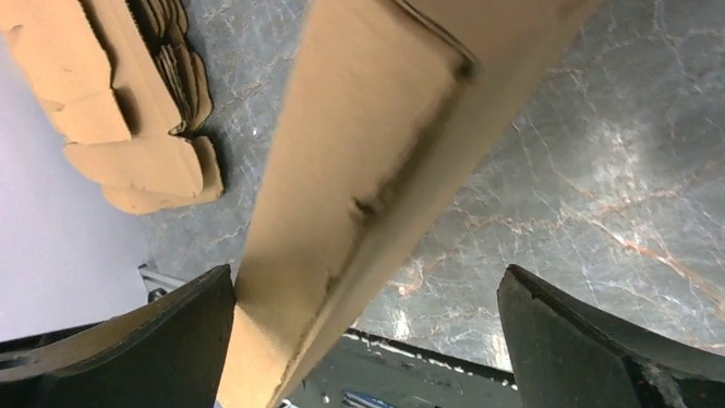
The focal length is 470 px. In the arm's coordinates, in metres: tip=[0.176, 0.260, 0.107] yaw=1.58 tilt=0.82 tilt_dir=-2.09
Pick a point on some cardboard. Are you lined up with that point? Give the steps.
Cardboard: pixel (439, 34)
Where the gripper would land if lowered straight down: (520, 178)
Offset right in the image ≈ 0.039 m (measured parallel to the ground, though from here the point appears left of the landing spot)
Offset up in the image ≈ 0.078 m
Image right, in the arm's axes = (cos(yaw), sin(yaw)) = (cos(1.58), sin(1.58)) = (-0.009, 1.000)
Image up, in the arm's axes = (-sin(yaw), cos(yaw)) = (-1.000, -0.009)
Move = offset right × image right + offset up × image up = 0.039 × (-0.009, 1.000) + 0.078 × (-1.000, -0.009) = (-0.078, 0.038) m
New position = tip + move = (0.176, 0.260) + (-0.078, 0.038) = (0.098, 0.298) m
Length of the move = √((-0.078)² + 0.038²) = 0.087 m
Lined up (within 0.02 m)? 0.087 ≥ 0.02, so no
